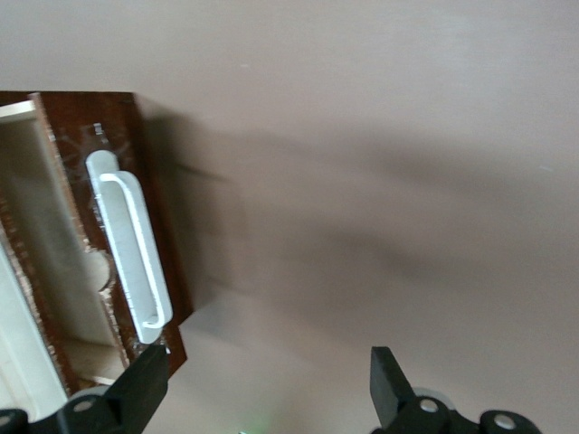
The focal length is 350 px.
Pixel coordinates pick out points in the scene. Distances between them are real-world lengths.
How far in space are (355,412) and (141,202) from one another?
432mm

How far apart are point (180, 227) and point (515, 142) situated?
1.445 ft

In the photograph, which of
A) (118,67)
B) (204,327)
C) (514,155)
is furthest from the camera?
(204,327)

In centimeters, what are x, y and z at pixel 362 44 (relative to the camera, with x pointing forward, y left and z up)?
(34.8, -7.0, 17.8)

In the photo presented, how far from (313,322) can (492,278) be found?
0.775ft

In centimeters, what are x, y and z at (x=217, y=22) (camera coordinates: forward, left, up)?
(39.9, 8.5, 23.0)

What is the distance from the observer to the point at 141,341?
0.38 meters

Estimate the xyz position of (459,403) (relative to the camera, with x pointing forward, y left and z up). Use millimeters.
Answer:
(448, -215, -233)

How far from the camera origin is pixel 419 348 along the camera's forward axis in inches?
17.44

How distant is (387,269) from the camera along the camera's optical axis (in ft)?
1.39

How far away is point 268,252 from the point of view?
485 mm

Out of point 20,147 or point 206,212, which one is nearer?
point 20,147

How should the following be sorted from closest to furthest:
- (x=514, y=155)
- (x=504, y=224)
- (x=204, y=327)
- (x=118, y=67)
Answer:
(x=514, y=155) < (x=504, y=224) < (x=118, y=67) < (x=204, y=327)

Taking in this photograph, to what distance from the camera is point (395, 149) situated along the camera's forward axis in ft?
1.22

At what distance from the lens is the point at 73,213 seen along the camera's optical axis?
31.4 centimetres

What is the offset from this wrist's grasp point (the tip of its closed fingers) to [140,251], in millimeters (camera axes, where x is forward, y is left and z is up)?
(198, 144, 22)

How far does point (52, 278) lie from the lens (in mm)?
383

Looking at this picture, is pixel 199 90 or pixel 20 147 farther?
pixel 199 90

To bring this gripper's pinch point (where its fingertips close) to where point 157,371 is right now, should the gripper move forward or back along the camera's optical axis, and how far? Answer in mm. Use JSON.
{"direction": "back", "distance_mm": 25}

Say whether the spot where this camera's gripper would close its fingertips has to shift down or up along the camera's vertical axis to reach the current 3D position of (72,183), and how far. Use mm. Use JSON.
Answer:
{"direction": "up", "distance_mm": 87}

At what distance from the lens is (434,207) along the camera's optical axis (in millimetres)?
376

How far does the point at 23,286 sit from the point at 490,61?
504mm

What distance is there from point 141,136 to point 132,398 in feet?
1.49

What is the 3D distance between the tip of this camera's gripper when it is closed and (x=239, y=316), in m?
0.41

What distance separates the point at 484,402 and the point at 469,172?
0.963 ft

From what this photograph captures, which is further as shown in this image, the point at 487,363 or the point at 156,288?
the point at 487,363

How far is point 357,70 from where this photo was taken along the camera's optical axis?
0.36m
